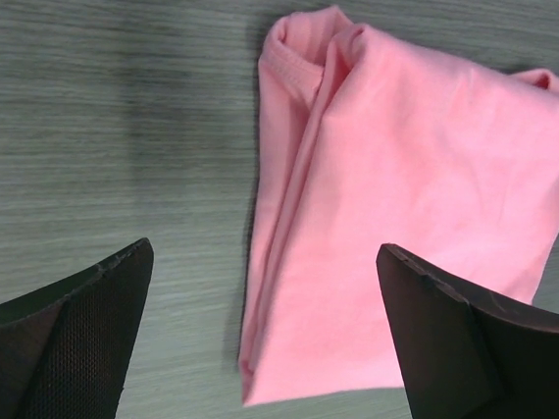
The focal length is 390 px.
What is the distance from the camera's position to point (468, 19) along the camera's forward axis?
0.201 meters

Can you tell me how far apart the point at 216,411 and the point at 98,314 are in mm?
172

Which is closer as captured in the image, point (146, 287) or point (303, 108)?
point (146, 287)

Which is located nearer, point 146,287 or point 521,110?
point 146,287

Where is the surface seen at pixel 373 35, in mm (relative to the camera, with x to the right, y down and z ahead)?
(38, -71, 157)

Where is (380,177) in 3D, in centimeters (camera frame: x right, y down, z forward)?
(4.9, -1.6, 18.7)

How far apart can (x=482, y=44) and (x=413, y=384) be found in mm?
185

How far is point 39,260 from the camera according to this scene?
0.569ft

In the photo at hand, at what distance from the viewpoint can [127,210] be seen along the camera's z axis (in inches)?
7.03

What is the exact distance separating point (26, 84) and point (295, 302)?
0.518 ft

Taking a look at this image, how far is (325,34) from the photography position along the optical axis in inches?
6.47

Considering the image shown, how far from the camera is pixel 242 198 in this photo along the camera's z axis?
196 mm

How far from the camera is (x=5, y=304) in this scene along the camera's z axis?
86mm

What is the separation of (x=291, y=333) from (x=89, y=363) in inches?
5.27

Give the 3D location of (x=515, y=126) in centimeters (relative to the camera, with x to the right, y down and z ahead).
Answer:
(12.5, -4.4, 20.2)

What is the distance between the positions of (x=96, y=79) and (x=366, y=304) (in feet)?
0.570

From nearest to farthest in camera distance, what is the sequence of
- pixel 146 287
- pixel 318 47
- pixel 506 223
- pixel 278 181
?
pixel 146 287 < pixel 318 47 < pixel 278 181 < pixel 506 223

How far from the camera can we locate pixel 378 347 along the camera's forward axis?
0.234 m

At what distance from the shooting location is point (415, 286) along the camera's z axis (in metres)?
0.115

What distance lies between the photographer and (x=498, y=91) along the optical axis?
0.188 metres

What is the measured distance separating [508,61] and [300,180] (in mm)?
146

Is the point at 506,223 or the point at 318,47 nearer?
the point at 318,47

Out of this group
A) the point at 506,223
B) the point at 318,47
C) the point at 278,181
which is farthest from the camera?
the point at 506,223
